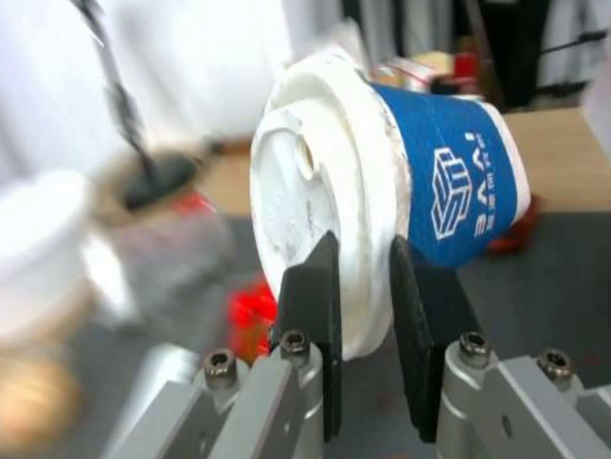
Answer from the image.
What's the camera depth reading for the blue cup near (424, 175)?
approx. 14.9 centimeters
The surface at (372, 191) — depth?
approx. 12.7 centimeters
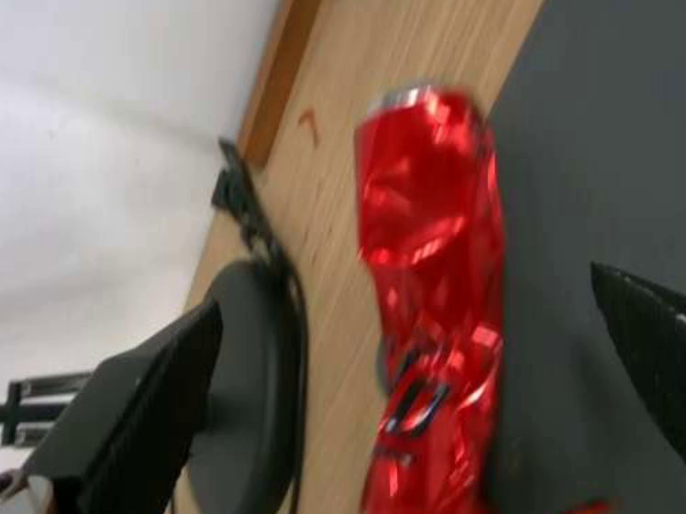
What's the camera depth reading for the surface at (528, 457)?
approx. 21.0 centimeters
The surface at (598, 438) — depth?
approx. 18.9 centimeters
